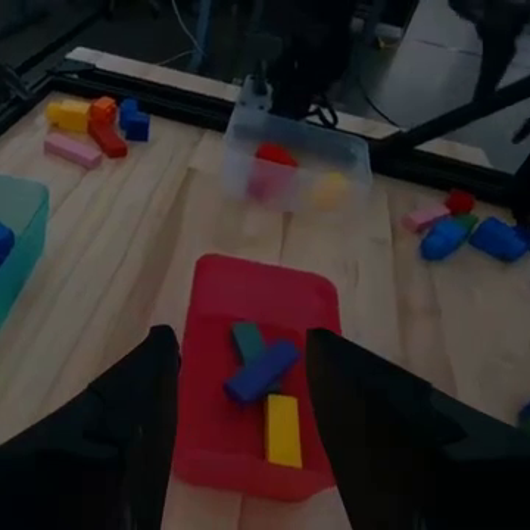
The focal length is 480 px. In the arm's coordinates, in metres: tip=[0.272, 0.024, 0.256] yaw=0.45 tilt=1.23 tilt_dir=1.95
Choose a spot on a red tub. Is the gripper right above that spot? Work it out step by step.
Red tub: at (258, 295)
Spot straight below the gripper: below the picture
Gap right in the picture ≈ 0.078 m
Gap up in the picture ≈ 0.253 m
Picture right, in the arm's axes = (cos(yaw), sin(yaw)) = (cos(0.45), sin(0.45)) = (0.900, 0.435)
Picture up, in the arm's axes = (-sin(yaw), cos(yaw)) = (-0.435, 0.900)
Move = gap right × picture right + gap up × picture up = 0.078 × (0.900, 0.435) + 0.253 × (-0.435, 0.900) = (-0.040, 0.262) m
Goal = tip + move = (0.272, 0.024) + (-0.040, 0.262) = (0.232, 0.286) m
Distance to move = √((-0.040)² + 0.262²) = 0.265 m
Lined up (within 0.02 m)? 0.265 ≥ 0.02, so no
